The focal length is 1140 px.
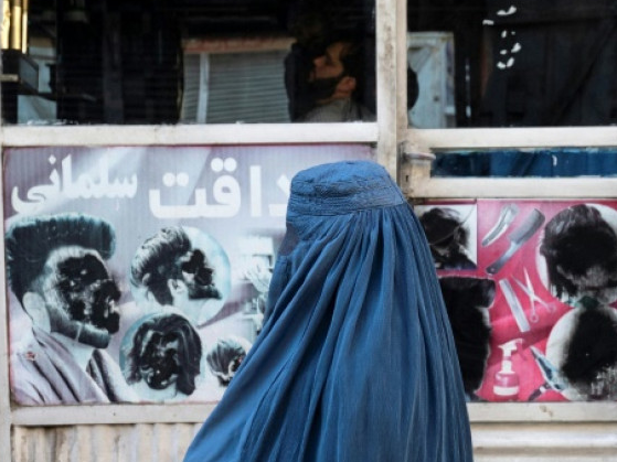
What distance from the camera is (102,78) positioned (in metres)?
3.99

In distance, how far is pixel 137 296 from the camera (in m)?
3.86

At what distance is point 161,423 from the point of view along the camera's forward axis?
12.8 ft

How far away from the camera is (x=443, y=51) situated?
13.2 ft

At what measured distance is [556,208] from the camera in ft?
12.8

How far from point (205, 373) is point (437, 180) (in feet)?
3.39

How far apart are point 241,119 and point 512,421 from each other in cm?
141

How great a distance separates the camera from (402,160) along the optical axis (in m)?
3.90

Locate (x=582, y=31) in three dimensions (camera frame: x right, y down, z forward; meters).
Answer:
(0.97, -0.71, 4.04)

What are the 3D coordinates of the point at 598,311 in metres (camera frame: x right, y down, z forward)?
(1.00, 0.28, 3.91)

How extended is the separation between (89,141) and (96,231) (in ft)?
0.99

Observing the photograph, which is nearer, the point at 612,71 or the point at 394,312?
the point at 394,312

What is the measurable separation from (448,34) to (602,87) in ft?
1.86

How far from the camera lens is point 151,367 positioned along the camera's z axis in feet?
12.8

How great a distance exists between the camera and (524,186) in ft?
12.7

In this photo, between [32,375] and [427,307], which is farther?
[32,375]

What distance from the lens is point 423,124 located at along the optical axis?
397 centimetres

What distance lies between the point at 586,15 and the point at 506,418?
1.45 m

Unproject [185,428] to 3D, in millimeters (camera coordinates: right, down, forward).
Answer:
(-420, 677, 3902)

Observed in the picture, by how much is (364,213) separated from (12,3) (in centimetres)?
233
